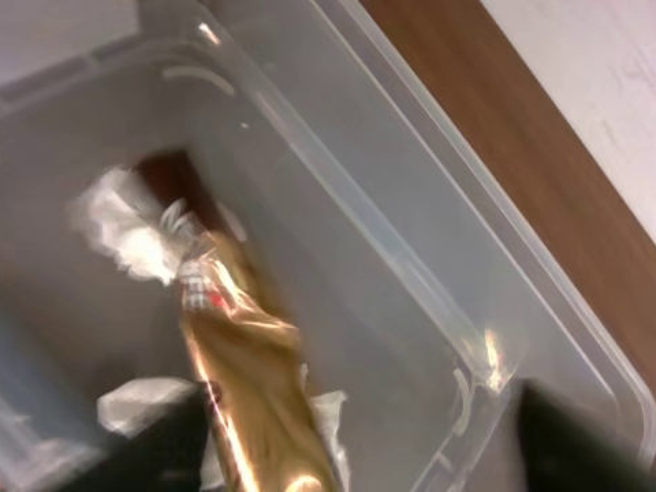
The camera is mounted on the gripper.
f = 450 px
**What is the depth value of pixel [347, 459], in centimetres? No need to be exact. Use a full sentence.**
Measured from the camera, pixel [347, 459] is 24 cm away.

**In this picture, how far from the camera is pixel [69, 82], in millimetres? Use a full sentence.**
Relative to the camera, pixel [69, 82] sits at a depth of 245 mm.

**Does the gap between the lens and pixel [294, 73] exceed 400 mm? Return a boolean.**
False

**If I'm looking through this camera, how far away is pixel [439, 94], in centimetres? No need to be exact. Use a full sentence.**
The estimated depth of pixel [439, 94] from the camera is 34 cm.

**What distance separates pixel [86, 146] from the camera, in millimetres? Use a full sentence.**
Pixel [86, 146] is at a depth of 240 mm.

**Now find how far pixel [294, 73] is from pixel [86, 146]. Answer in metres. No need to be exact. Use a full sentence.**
From pixel [86, 146] to pixel [294, 73] it is 0.12 m.

